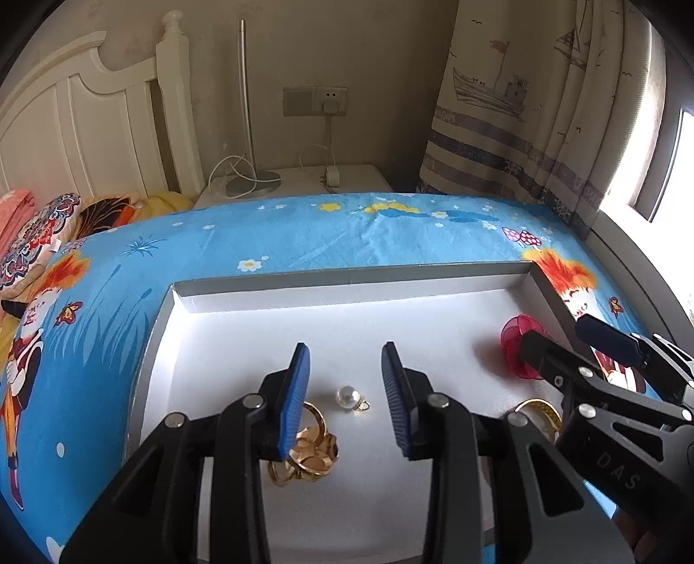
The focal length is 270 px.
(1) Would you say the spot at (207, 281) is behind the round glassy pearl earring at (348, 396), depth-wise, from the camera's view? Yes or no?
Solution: yes
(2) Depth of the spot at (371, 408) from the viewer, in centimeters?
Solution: about 13.8 cm
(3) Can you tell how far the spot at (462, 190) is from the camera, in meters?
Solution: about 0.501 m
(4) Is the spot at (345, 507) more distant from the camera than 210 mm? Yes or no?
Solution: no
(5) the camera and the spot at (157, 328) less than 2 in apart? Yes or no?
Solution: no
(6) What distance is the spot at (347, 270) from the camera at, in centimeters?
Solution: about 17.4 cm
